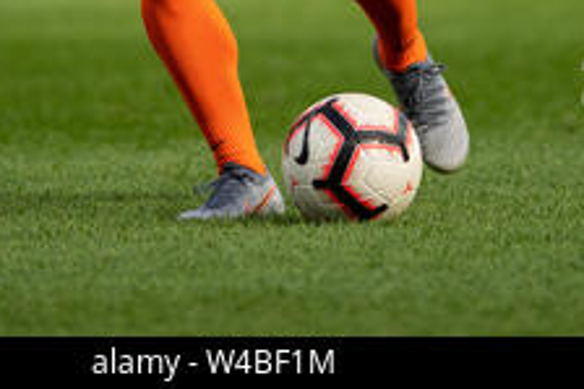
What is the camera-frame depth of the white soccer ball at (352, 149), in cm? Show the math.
Edges: (281, 156), (422, 156)
Actual span across the line of sight ≈ 32.2 cm
Apparent span = 422 - 281 = 141 px
Focal length ≈ 4750 px
Distance = focal length × actual span / apparent span = 4750 × 32.2 / 141 = 1084.8 cm
